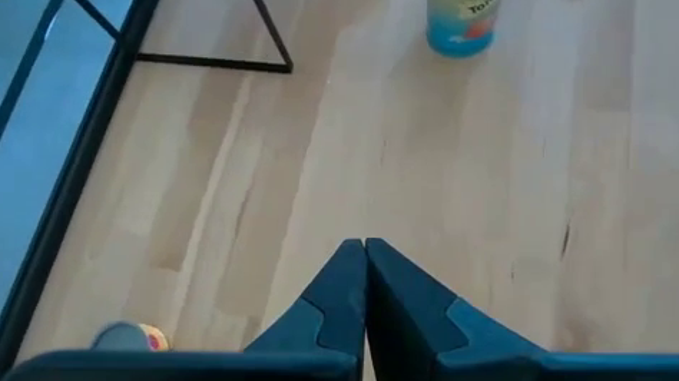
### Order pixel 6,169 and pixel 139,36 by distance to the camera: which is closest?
pixel 139,36

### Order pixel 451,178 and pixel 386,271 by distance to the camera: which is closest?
pixel 386,271

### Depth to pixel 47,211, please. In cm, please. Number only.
47.2

